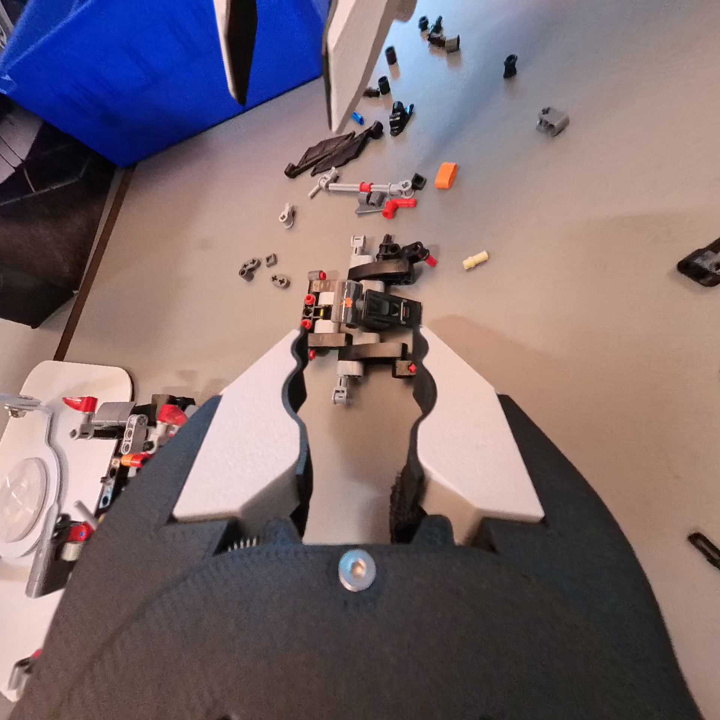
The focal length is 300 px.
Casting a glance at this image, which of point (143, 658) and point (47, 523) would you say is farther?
point (47, 523)

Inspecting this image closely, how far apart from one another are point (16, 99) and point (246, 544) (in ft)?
1.46

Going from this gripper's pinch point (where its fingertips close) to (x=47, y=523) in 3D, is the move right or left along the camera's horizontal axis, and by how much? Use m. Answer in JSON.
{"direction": "left", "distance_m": 0.172}

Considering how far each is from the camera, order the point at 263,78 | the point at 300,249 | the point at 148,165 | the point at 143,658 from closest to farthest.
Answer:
the point at 143,658, the point at 300,249, the point at 263,78, the point at 148,165

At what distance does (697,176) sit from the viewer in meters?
0.14

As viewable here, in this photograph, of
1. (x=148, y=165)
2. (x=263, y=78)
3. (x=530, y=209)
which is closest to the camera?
(x=530, y=209)

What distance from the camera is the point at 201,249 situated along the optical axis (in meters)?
0.26

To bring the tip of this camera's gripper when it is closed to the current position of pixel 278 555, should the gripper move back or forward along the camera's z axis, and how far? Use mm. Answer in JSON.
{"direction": "back", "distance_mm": 101}

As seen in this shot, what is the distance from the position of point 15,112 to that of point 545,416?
49.8 centimetres

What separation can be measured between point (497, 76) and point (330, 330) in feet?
0.63

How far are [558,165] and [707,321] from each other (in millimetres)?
102

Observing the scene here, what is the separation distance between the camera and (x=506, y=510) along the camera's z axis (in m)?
0.06

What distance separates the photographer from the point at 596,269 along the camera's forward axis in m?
0.14

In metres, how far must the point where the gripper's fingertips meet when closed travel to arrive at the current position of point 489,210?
0.10

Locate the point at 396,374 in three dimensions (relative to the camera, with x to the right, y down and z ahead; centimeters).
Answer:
(1.9, 0.8, 15.3)

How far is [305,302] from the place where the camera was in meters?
0.18

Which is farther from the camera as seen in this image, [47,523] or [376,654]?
[47,523]

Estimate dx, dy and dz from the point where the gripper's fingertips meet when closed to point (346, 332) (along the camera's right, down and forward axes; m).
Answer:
(-0.008, 0.000, 0.021)

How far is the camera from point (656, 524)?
112mm

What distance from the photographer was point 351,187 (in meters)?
0.20

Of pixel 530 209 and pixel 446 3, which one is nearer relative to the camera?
pixel 530 209

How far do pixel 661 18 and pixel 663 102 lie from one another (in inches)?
2.19

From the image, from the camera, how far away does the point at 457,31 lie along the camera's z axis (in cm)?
21.3

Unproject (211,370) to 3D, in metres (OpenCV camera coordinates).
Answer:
(-0.106, 0.008, 0.216)

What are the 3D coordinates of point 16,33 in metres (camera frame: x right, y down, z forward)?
(-0.315, -0.300, 0.278)

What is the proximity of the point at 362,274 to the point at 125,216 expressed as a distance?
31.1cm

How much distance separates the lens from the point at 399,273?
16.6cm
